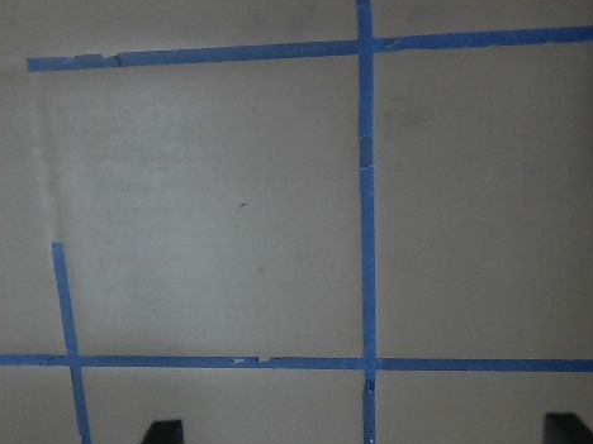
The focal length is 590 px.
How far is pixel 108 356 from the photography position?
494 mm

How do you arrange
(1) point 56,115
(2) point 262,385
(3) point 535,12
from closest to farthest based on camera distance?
(3) point 535,12 < (1) point 56,115 < (2) point 262,385

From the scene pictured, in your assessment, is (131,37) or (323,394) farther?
(323,394)

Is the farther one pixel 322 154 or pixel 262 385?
pixel 262 385

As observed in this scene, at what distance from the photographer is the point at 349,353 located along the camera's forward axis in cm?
46.3

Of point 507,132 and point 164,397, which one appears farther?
point 164,397

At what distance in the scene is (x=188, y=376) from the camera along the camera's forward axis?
48.8cm

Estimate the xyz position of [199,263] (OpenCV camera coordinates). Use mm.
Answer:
(-75, 33, 462)

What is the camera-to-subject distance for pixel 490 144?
40.8cm

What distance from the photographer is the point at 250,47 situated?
41.6cm

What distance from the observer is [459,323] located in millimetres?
444

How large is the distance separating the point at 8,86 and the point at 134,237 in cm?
14.6

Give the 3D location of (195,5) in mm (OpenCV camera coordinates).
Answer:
(-70, -152, 414)

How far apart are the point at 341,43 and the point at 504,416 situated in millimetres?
311

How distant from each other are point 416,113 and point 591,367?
23.4cm

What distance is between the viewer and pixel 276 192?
1.441 feet

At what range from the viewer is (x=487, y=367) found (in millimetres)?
449

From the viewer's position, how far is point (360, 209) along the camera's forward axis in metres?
0.433

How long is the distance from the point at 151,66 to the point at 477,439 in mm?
381

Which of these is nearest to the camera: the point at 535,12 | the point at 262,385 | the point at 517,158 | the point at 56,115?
the point at 535,12

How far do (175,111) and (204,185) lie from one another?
0.190 ft

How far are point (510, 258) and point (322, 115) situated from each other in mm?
172

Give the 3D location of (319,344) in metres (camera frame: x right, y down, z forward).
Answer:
(0.019, 0.097, 0.465)
